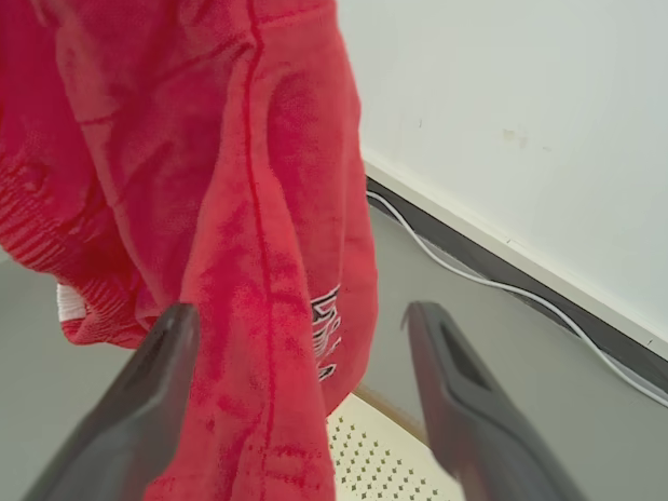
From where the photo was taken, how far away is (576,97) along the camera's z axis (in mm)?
562

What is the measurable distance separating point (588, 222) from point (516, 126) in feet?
0.428

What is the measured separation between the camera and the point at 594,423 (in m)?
0.560

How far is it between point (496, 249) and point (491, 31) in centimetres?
25.6

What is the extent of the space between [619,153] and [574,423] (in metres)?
0.273

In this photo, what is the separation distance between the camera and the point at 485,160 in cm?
66.1

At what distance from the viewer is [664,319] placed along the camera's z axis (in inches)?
22.69

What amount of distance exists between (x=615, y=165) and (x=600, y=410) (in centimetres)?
25.3

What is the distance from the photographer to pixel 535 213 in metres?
0.638

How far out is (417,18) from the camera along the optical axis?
2.145ft

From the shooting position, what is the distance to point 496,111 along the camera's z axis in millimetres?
628

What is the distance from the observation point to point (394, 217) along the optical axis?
758 mm

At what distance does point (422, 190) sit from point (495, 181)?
11.3 cm

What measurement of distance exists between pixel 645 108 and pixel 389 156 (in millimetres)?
323

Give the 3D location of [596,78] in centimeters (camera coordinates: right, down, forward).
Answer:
(25.1, -16.5, 54.2)

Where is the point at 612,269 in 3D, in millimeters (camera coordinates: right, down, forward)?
(297, 21, 598)

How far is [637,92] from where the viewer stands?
52.1cm

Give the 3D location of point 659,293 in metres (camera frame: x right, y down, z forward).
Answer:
(0.332, 0.044, 0.571)
